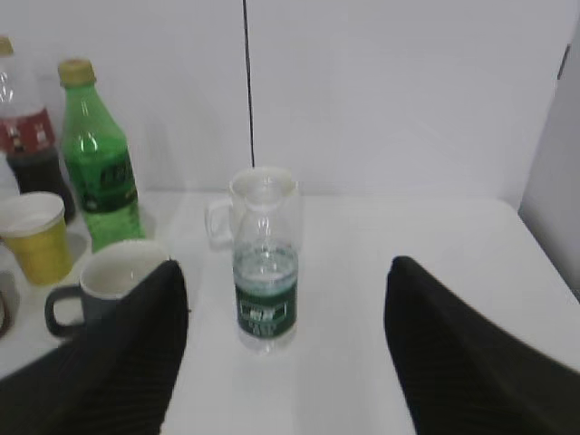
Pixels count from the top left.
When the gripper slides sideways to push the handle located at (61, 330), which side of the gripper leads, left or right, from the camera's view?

left

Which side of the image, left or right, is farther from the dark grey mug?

right

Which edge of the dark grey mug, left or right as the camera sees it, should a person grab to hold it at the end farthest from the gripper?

left

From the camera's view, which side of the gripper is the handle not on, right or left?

right

